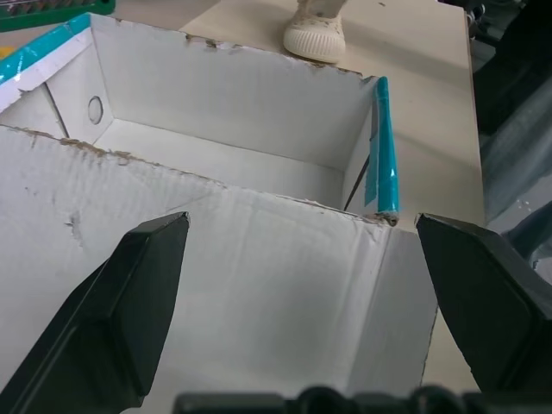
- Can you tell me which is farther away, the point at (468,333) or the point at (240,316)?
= point at (240,316)
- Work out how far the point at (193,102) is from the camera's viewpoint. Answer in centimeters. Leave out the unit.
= 23.3
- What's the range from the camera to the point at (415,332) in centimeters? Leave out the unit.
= 11.5
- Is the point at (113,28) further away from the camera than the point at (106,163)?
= Yes.
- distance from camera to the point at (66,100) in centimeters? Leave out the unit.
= 19.6
